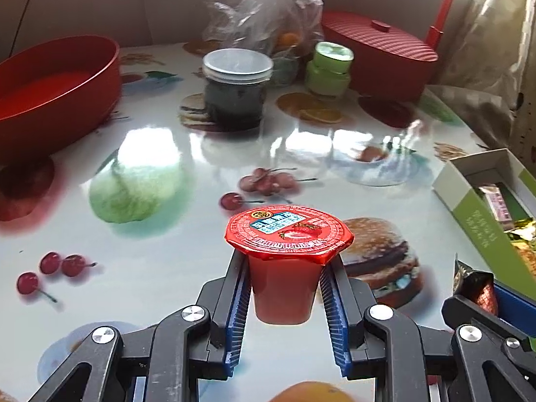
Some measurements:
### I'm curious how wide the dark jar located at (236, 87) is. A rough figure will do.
roughly 6 centimetres

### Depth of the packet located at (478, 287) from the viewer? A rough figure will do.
Depth: 13 centimetres.

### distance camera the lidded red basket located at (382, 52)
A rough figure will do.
That's 36 centimetres.

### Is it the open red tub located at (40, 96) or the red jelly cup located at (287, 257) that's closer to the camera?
Closer: the red jelly cup

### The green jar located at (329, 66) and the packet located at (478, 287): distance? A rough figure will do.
Around 29 centimetres, point to point.

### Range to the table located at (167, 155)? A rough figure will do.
The table located at (167, 155) sits about 26 centimetres away.

